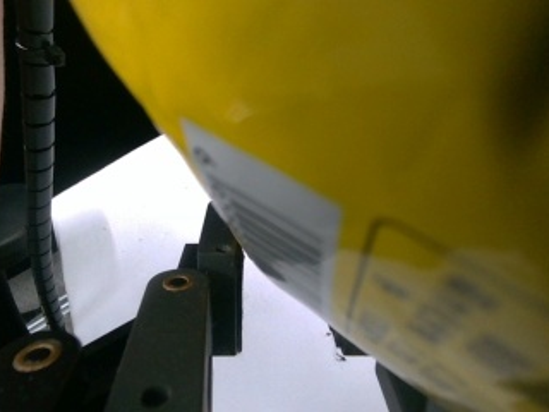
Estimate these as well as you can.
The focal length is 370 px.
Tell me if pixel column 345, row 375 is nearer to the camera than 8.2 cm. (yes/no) No.
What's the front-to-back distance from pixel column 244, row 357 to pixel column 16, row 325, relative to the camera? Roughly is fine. The additional distance from the camera to pixel column 16, row 325, beyond pixel column 244, row 357, is 11 cm.
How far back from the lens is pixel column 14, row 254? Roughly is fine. The camera is separated from pixel column 14, row 254 by 23 cm.
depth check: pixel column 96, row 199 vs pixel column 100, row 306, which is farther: Between pixel column 96, row 199 and pixel column 100, row 306, the one lying at greater depth is pixel column 96, row 199.
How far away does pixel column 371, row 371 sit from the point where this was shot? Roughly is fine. From the look of it, pixel column 371, row 371 is 18 cm from the camera.
